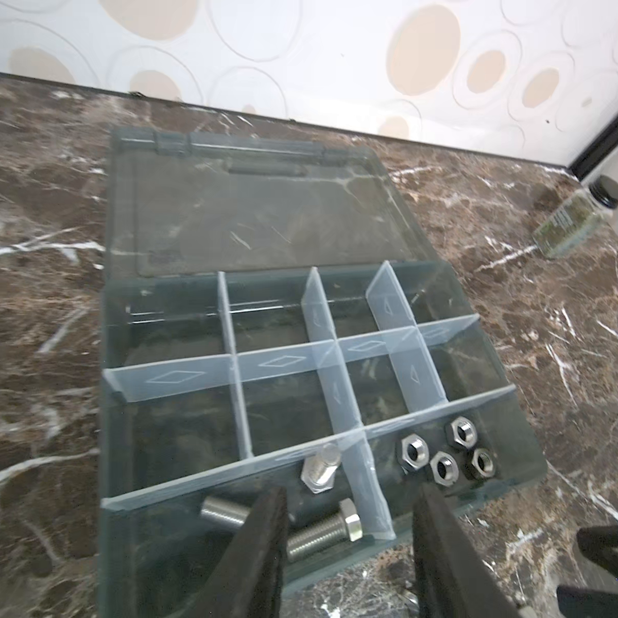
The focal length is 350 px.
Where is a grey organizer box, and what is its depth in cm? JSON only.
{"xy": [522, 470], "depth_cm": 28.5}
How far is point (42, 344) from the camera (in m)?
0.248
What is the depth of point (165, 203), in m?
0.338
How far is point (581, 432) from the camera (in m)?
0.363
